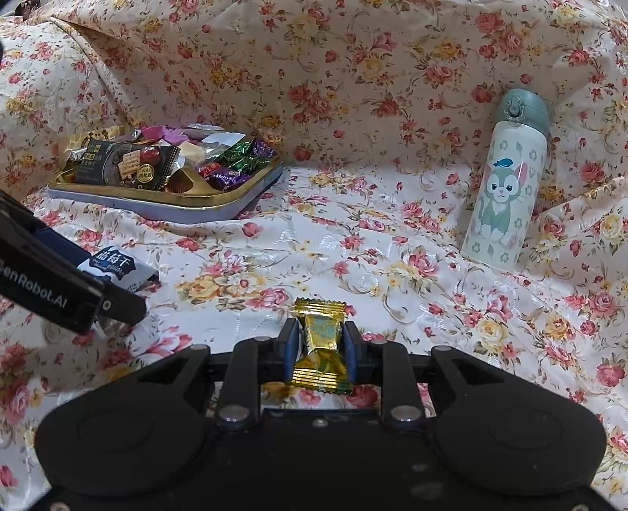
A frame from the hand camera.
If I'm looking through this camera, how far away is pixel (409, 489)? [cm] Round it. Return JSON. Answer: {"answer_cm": 4}
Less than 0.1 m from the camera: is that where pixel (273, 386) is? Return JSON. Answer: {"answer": false}
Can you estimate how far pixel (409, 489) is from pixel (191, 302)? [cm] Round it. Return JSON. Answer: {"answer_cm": 17}
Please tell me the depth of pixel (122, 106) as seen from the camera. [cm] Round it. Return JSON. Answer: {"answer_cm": 35}
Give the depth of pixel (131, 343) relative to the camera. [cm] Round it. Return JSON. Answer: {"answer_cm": 14}
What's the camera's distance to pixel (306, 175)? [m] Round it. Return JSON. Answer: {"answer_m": 0.38}
